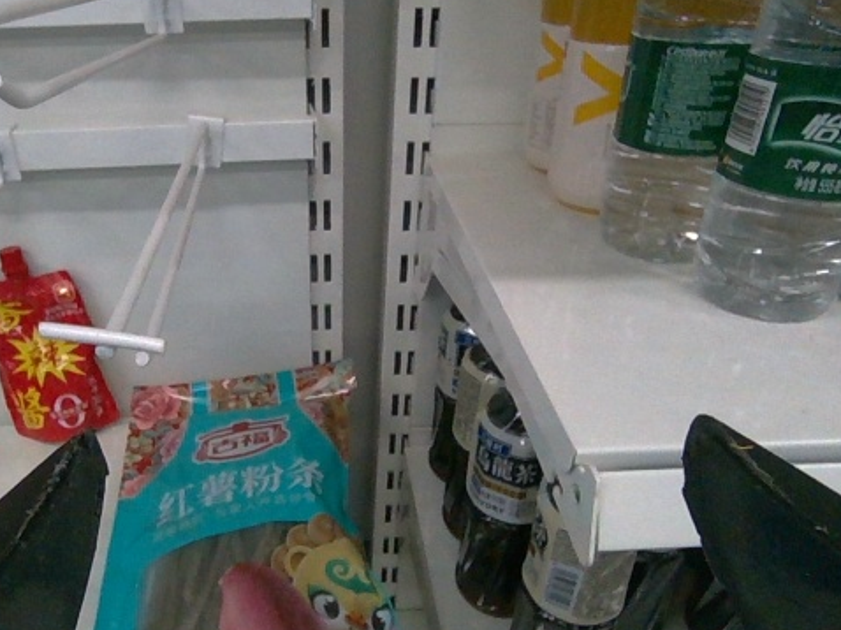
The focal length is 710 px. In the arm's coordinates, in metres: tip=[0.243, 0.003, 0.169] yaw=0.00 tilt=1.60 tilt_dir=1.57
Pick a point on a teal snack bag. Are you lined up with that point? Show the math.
Teal snack bag: pixel (248, 571)
Going straight down, the gripper lands: below the image
Error right in the image ~ -0.057 m
Error up in the image ~ 0.228 m
Image right, in the arm's axes = (cos(yaw), sin(yaw)) = (cos(0.00), sin(0.00)) = (1.000, 0.000)
Image up, in the arm's axes = (-sin(yaw), cos(yaw)) = (0.000, 1.000)
Move = error right * image right + error up * image up = -0.057 * (1.000, 0.000) + 0.228 * (0.000, 1.000) = (-0.057, 0.228) m
Goal = tip + move = (0.243, 0.003) + (-0.057, 0.228) = (0.186, 0.231) m
Distance to move = sqrt((-0.057)**2 + 0.228**2) = 0.235 m
Lined up (within 0.02 m)? 0.235 >= 0.02, so no
